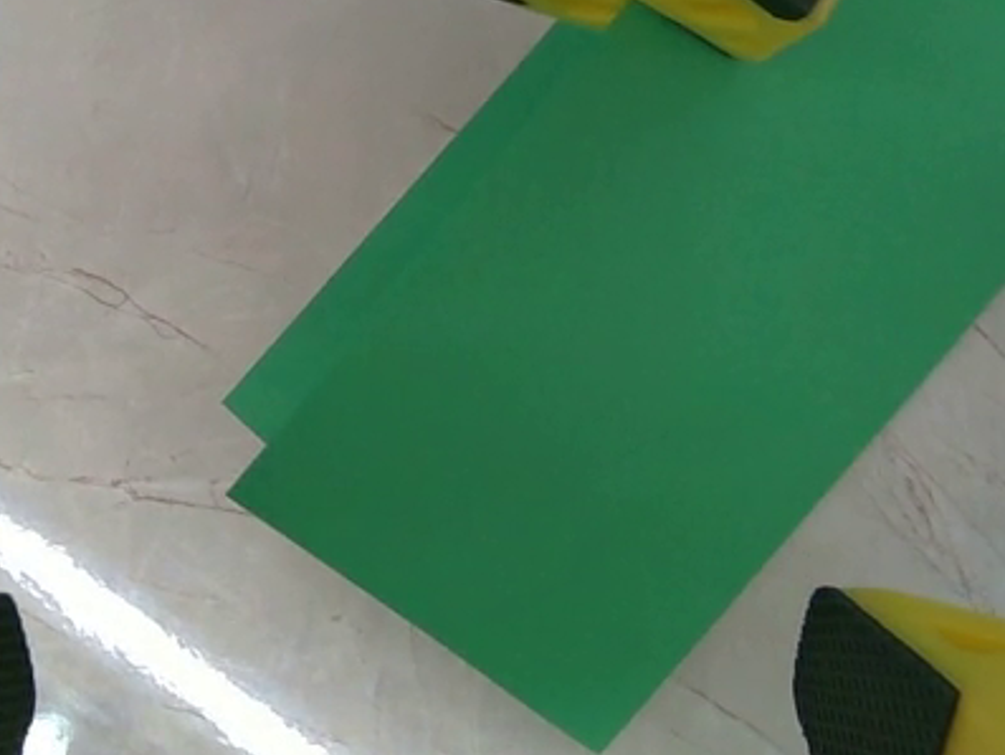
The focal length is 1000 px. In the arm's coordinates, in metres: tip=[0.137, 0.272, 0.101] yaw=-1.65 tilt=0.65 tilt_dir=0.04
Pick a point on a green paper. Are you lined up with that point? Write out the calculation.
Green paper: pixel (707, 264)
Where the gripper would land if lowered vertically: (446, 569)
Error right in the image: about 0.042 m
Error up in the image: about 0.047 m
Image right, in the arm's axes = (cos(yaw), sin(yaw)) = (cos(-1.65), sin(-1.65)) = (-0.079, -0.997)
Image up, in the arm's axes = (-sin(yaw), cos(yaw)) = (0.997, -0.079)
Move = error right * image right + error up * image up = 0.042 * (-0.079, -0.997) + 0.047 * (0.997, -0.079) = (0.044, -0.046) m
New position = tip + move = (0.137, 0.272) + (0.044, -0.046) = (0.181, 0.226) m
Length of the move = sqrt(0.044^2 + (-0.046)^2) = 0.064 m
Lined up (within 0.02 m)? 0.064 >= 0.02, so no
